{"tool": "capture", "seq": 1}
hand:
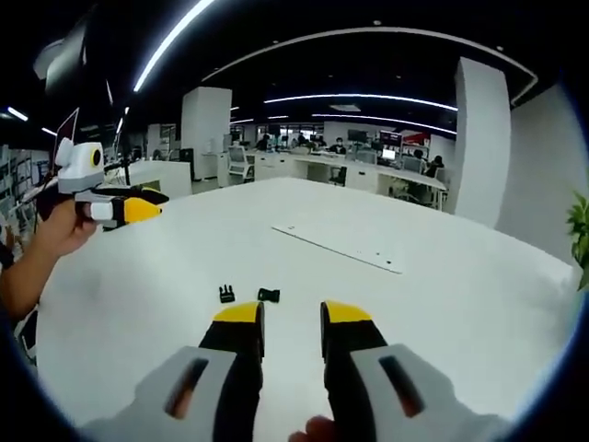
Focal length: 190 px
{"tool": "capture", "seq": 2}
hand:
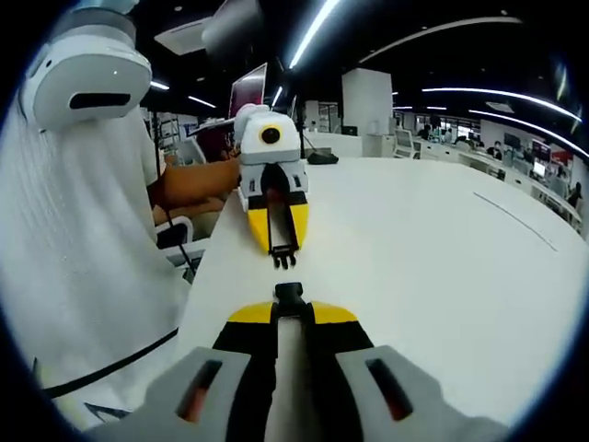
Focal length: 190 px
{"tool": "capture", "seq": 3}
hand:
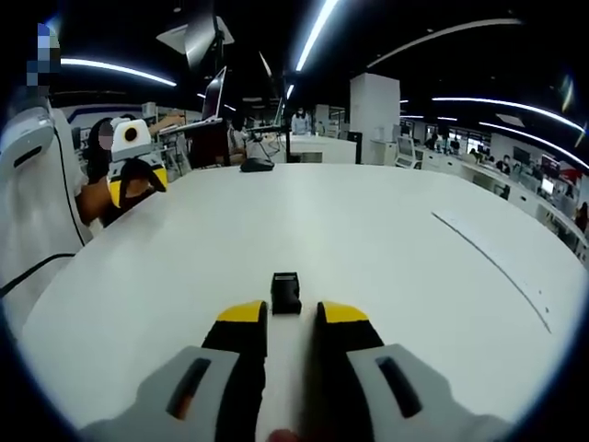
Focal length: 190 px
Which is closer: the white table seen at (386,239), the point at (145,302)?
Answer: the point at (145,302)
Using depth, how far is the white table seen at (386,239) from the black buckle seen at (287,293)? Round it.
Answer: 0.14 m
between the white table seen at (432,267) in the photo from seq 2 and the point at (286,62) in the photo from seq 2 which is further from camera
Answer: the point at (286,62) in the photo from seq 2
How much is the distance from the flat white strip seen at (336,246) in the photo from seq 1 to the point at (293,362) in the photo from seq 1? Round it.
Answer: 0.25 m
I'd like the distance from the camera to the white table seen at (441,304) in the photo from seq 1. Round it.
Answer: 0.22 m
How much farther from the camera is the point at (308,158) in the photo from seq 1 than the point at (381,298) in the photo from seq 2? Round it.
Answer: 2.51 m
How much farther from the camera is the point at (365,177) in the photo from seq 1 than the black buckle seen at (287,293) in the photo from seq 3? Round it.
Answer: 2.03 m
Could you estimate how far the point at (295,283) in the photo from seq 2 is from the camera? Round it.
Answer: 0.14 m
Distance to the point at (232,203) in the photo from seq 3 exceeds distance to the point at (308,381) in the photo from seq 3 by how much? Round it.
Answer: 0.24 m
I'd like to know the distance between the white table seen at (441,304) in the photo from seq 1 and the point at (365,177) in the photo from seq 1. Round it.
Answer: 2.13 m
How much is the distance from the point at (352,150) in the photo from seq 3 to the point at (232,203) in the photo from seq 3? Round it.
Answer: 1.98 m
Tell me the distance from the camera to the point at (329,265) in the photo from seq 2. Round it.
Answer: 0.17 m
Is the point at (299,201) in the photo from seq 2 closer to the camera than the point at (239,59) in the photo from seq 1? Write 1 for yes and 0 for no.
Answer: 1
